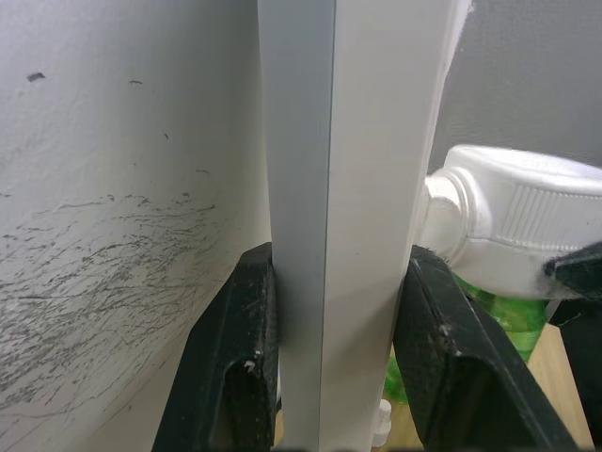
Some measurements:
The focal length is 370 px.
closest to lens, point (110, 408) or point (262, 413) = point (262, 413)
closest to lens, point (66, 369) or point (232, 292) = point (232, 292)
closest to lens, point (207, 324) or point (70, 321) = point (207, 324)
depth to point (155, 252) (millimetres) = 111
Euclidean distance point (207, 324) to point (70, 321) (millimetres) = 47
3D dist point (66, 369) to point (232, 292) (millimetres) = 57
